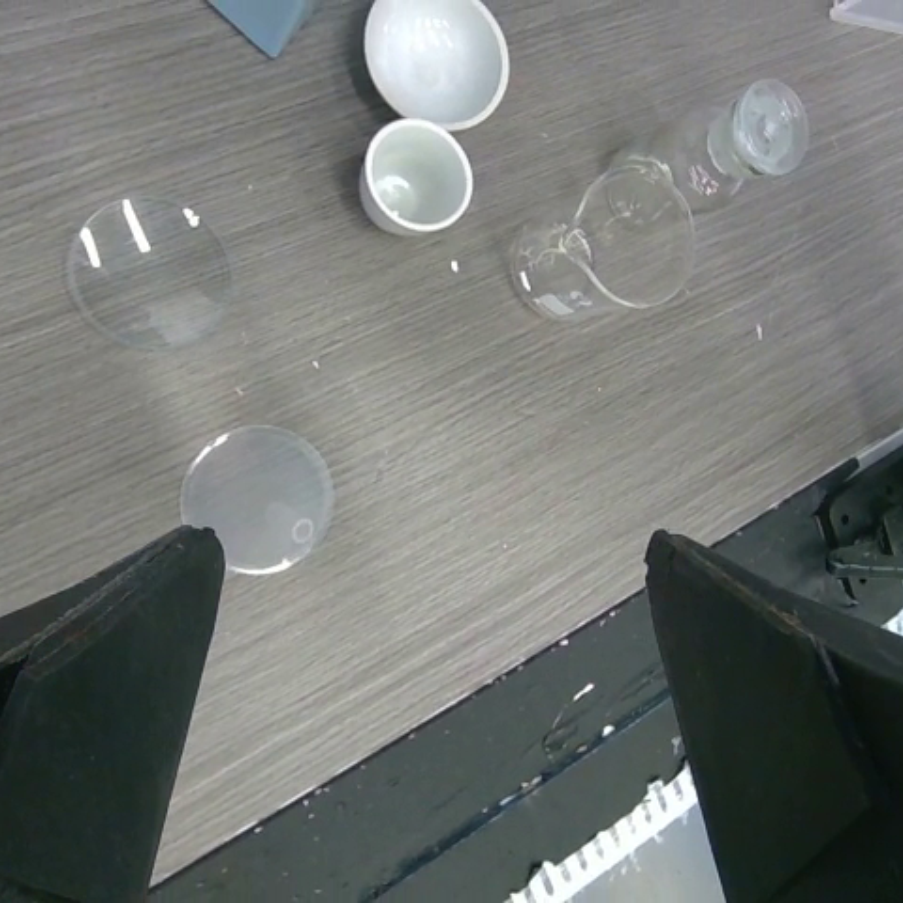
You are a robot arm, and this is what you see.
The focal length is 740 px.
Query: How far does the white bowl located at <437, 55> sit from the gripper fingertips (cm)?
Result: Approx. 25.7 centimetres.
